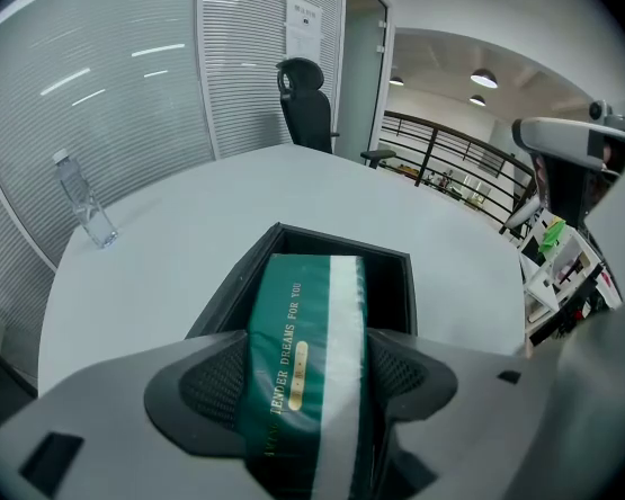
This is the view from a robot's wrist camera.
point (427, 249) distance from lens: 0.284 m.
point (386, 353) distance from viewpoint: 0.071 m.
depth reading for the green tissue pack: 0.076 m.
